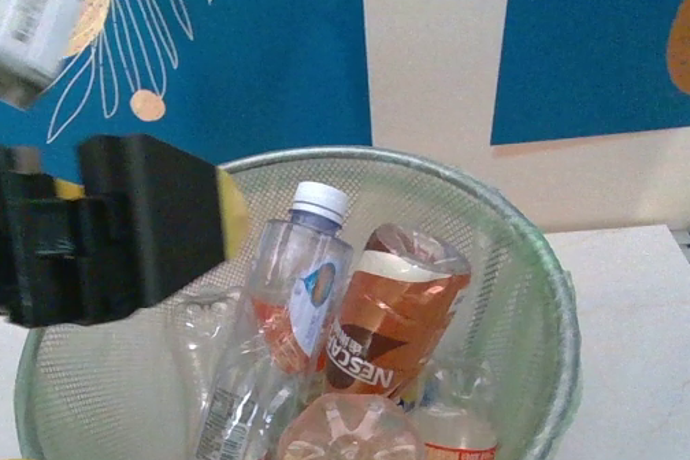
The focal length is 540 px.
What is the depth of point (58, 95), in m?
0.549
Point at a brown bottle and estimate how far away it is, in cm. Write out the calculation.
Position in the image: (399, 311)
Endpoints: (343, 298), (441, 336)
Span in the image = √((441 - 343)² + (336 - 298)²) = 105 px
Physical span ≈ 5.6 cm
Distance = focal length · physical span / span in the image = 540 · 5.6 / 105 = 28.8 cm
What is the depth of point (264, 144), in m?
0.582
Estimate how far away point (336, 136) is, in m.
0.571
